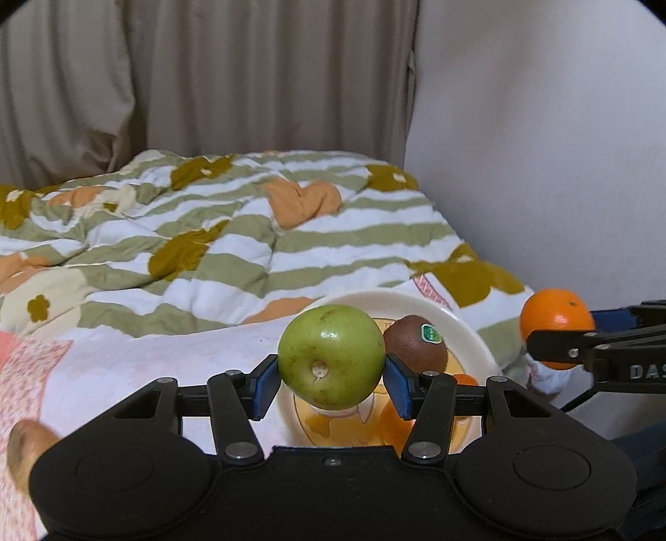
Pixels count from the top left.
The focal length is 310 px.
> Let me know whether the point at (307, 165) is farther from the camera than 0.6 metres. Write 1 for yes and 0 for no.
1
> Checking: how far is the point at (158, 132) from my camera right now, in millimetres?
It's 986 millimetres away.
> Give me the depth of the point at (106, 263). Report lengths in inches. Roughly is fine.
I'd estimate 23 inches.
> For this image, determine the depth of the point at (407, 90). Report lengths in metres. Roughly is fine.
Roughly 1.03 metres from the viewpoint.
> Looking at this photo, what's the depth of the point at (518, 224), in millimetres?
That's 739 millimetres.
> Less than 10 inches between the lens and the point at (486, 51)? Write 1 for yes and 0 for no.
0
